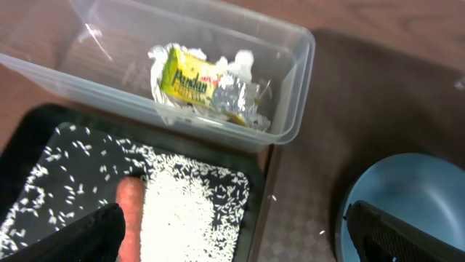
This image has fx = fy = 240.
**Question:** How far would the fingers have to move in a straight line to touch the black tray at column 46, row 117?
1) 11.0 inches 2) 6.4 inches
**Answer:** 1

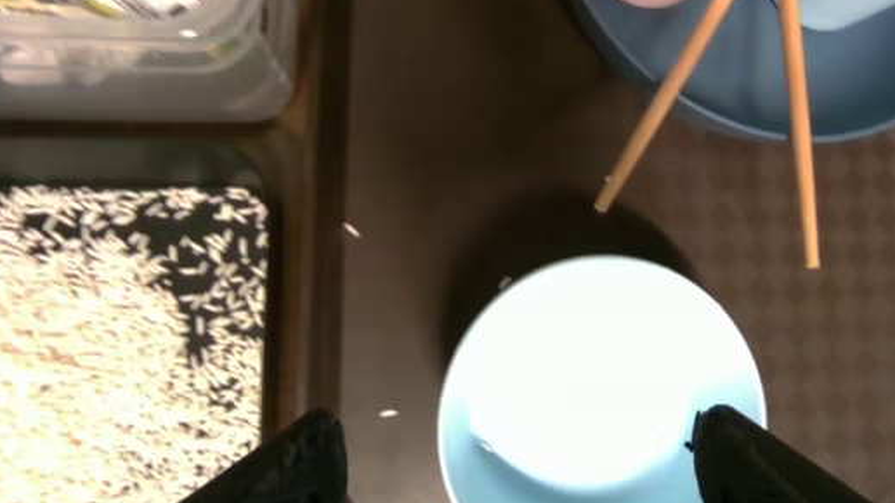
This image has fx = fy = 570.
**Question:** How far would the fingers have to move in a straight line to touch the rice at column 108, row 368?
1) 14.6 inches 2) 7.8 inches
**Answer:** 2

